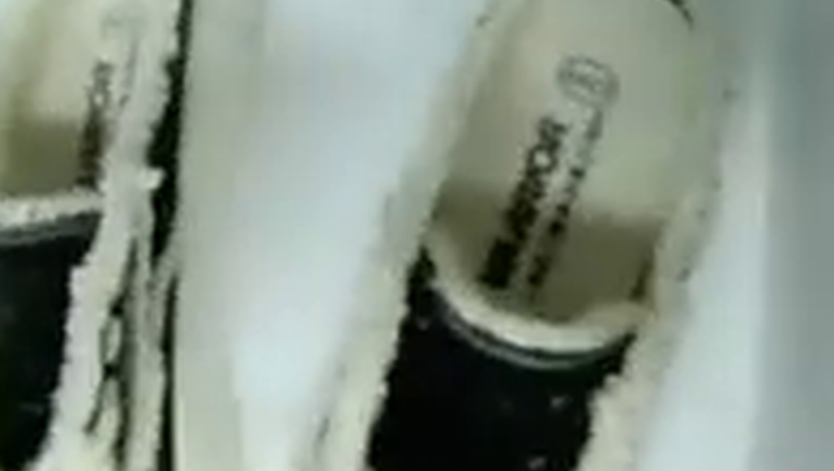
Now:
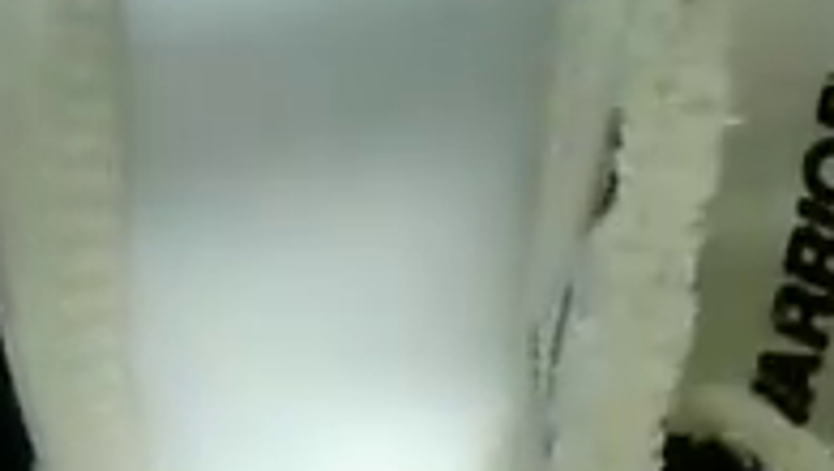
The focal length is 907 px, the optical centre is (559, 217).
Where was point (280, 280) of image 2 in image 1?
[297, 174]
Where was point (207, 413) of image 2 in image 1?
[248, 230]
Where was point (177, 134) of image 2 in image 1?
[267, 99]
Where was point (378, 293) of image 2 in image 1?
[340, 189]
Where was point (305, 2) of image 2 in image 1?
[336, 50]
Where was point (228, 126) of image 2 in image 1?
[290, 100]
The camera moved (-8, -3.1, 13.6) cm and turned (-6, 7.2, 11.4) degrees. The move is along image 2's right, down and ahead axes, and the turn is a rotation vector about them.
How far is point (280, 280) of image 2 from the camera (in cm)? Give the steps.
In image 1: (297, 174)
Lens distortion: too large to triangulate
Depth ~ 13.1 cm
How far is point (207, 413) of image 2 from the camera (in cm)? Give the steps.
In image 1: (248, 230)
Lens distortion: too large to triangulate
Depth ~ 13.1 cm
